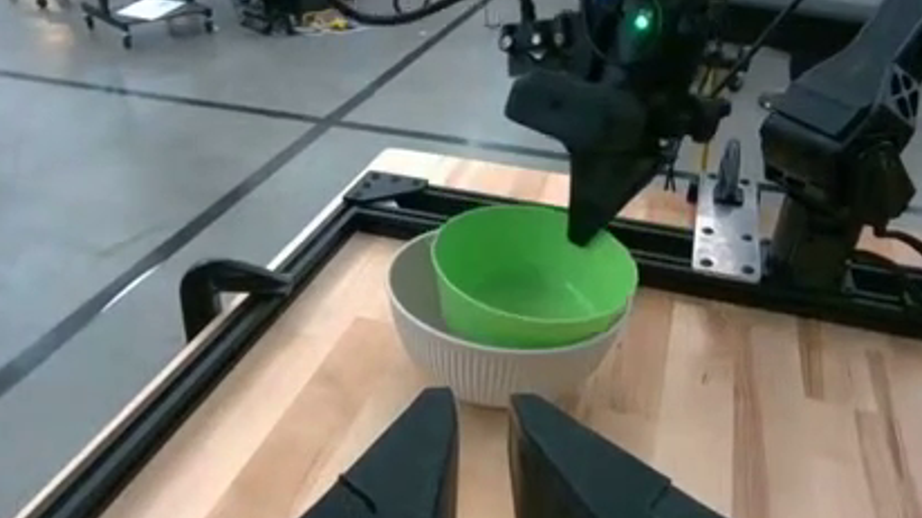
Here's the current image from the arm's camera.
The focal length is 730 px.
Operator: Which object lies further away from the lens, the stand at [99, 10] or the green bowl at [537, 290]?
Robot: stand
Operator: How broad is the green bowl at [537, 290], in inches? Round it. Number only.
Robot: 5
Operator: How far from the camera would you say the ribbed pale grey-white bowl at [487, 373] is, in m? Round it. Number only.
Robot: 0.40
